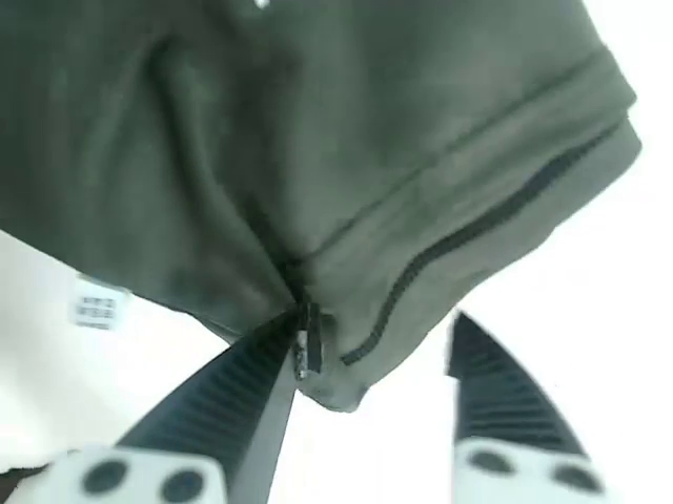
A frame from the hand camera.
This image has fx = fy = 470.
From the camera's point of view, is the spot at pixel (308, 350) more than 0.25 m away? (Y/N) N.
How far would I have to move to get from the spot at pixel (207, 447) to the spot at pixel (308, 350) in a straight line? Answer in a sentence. That's roughly 0.044 m.
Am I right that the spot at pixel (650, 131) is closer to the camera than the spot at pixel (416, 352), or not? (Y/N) Y.
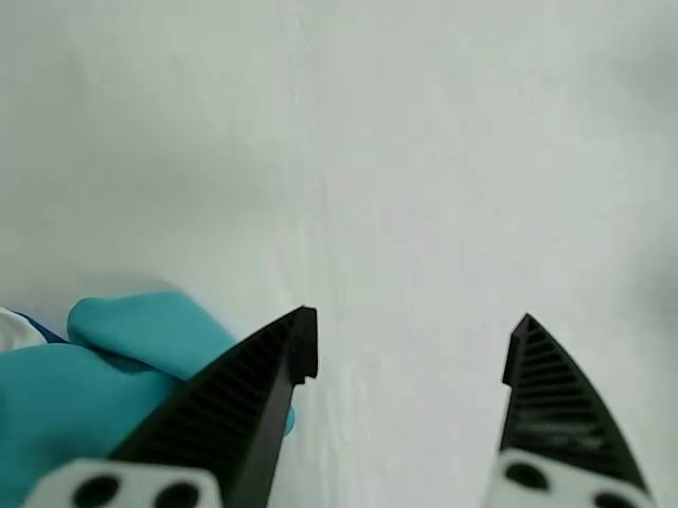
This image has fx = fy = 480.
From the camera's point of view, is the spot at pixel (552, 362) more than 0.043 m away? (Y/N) Y.
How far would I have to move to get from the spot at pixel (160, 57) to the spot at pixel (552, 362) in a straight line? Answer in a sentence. That's roughly 0.222 m.
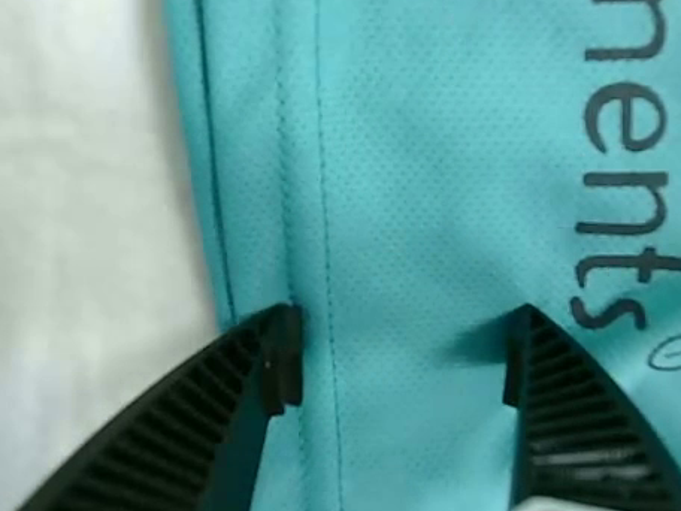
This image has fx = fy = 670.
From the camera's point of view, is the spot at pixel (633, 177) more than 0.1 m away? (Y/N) Y.
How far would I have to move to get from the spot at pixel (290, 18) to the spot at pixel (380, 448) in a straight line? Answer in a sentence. That's roughly 0.086 m.
